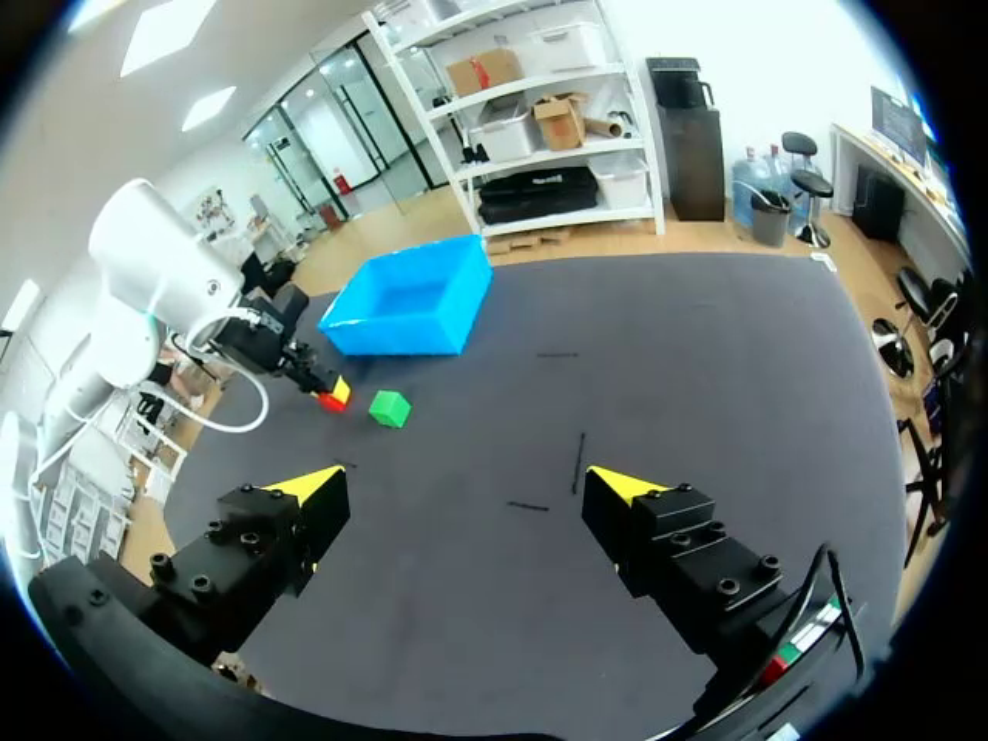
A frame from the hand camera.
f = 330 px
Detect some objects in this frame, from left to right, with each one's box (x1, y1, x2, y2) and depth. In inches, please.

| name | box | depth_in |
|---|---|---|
| blue plastic bin | [318, 235, 492, 355] | 20.2 |
| green cube | [369, 391, 412, 429] | 13.7 |
| white metal shelf | [455, 136, 644, 182] | 49.4 |
| black bag | [479, 167, 597, 224] | 68.1 |
| white metal shelf | [482, 201, 656, 238] | 62.2 |
| cardboard box | [534, 93, 587, 151] | 46.5 |

